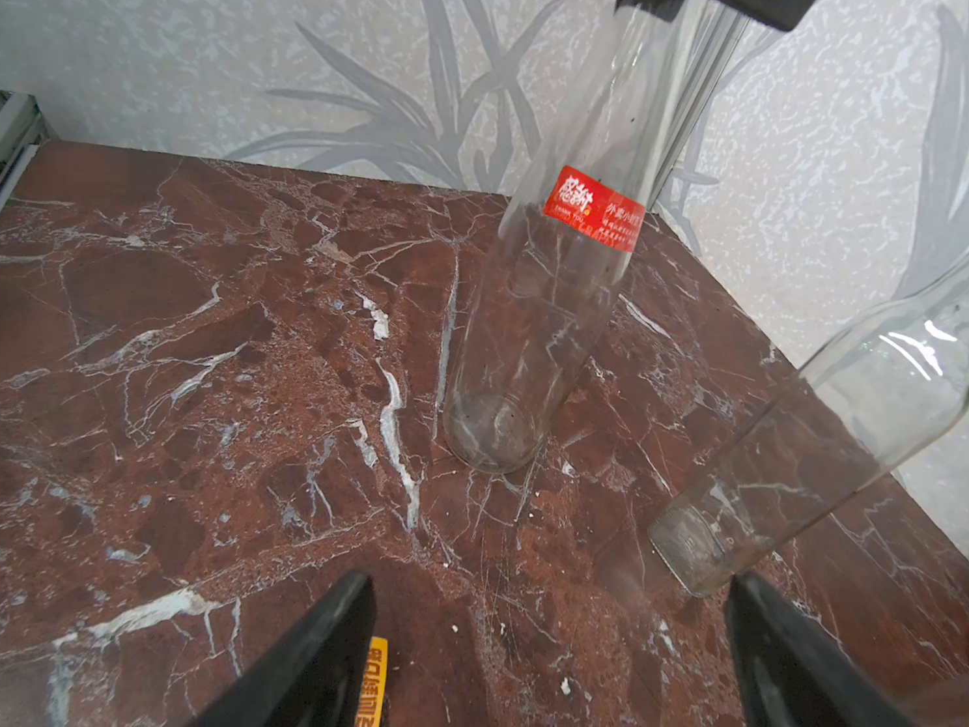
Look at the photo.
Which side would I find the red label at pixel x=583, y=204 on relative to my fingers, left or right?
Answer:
right
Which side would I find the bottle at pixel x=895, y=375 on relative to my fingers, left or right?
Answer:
right
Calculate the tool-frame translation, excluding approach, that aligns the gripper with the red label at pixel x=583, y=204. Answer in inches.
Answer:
right by 0.5 in / up by 2.2 in
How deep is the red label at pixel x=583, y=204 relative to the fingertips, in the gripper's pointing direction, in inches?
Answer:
4.6 in
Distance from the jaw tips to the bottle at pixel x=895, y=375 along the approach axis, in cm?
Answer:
9.7 cm
